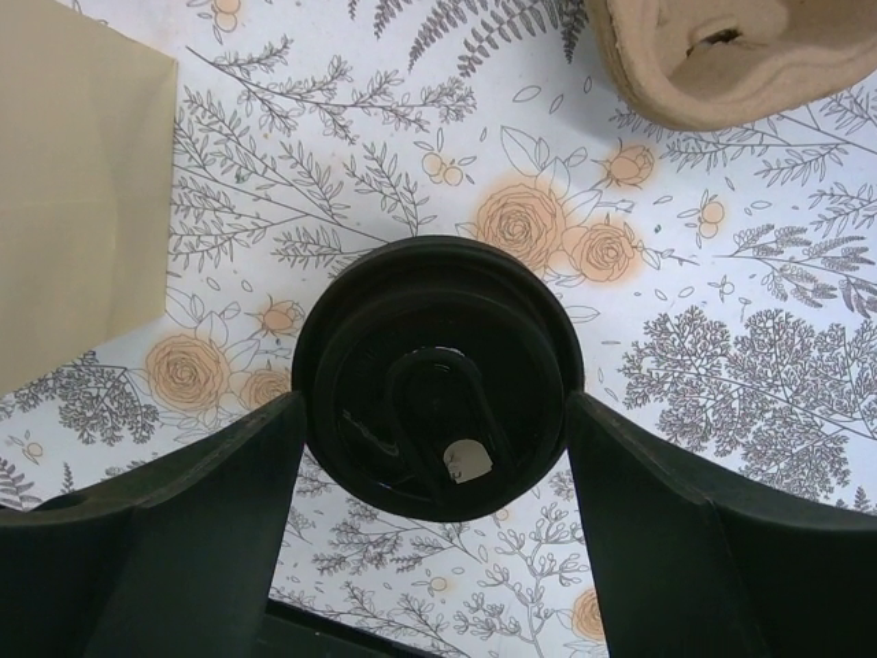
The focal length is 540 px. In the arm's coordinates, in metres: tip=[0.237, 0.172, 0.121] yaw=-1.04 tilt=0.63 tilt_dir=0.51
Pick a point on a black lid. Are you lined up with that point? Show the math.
Black lid: pixel (436, 346)
Where the gripper would land if lowered straight down: (434, 398)
Offset right in the picture ≈ 0.001 m
Offset up in the picture ≈ 0.016 m
Picture right, in the arm's axes = (cos(yaw), sin(yaw)) = (cos(-1.04), sin(-1.04)) = (0.506, -0.862)
Picture up, in the arm's axes = (-sin(yaw), cos(yaw)) = (0.862, 0.506)
Move = offset right × picture right + offset up × picture up = 0.001 × (0.506, -0.862) + 0.016 × (0.862, 0.506) = (0.014, 0.007) m
Target = tip + move = (0.237, 0.172) + (0.014, 0.007) = (0.251, 0.179) m
Distance to move = √(0.014² + 0.007²) = 0.016 m
Lined up (within 0.02 m)? 0.016 < 0.02, so yes
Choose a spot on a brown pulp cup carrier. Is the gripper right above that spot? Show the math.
Brown pulp cup carrier: pixel (699, 65)
Where the gripper would land if lowered straight down: (434, 398)
Offset right in the picture ≈ 0.100 m
Offset up in the picture ≈ 0.105 m
Picture right, in the arm's axes = (cos(yaw), sin(yaw)) = (cos(-1.04), sin(-1.04)) = (0.506, -0.862)
Picture up, in the arm's axes = (-sin(yaw), cos(yaw)) = (0.862, 0.506)
Move = offset right × picture right + offset up × picture up = 0.100 × (0.506, -0.862) + 0.105 × (0.862, 0.506) = (0.141, -0.033) m
Target = tip + move = (0.237, 0.172) + (0.141, -0.033) = (0.378, 0.139) m
Distance to move = √(0.141² + (-0.033)²) = 0.145 m
Lined up (within 0.02 m)? 0.145 ≥ 0.02, so no
